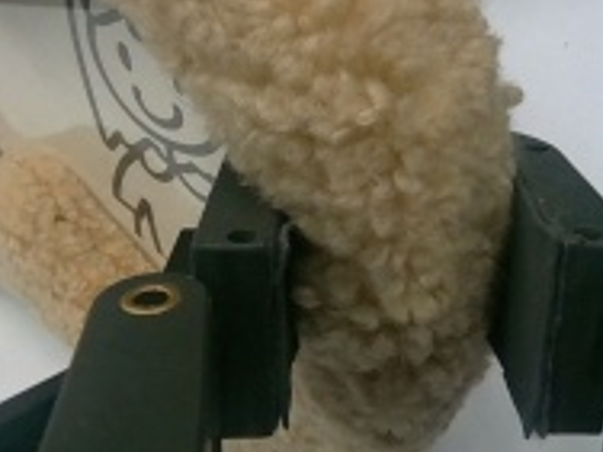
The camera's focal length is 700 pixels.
From the camera, how far is pixel (x=453, y=219) in cm?
9.0

From the camera, how far is pixel (x=52, y=267) in cm?
18.2

From the camera, how far is pixel (x=489, y=177) in cm?
9.0

From the camera, how far is pixel (x=392, y=373) in cm?
9.8

From the camera, how far is pixel (x=498, y=331) in cm?
9.9

From the camera, how far is pixel (x=399, y=261) in cm?
9.0

Pixel (x=190, y=376) is how far from the camera in cm?
6.9

